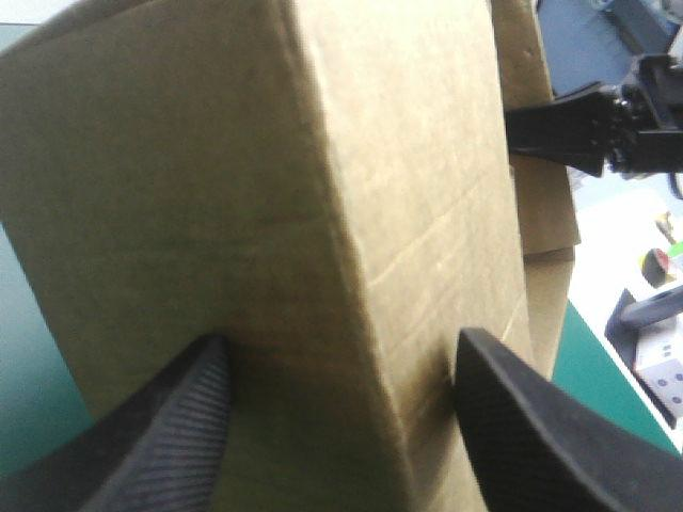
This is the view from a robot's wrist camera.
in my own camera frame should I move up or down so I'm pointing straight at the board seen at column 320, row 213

up

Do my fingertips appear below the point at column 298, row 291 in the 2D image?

yes

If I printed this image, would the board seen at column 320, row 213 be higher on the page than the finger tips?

yes

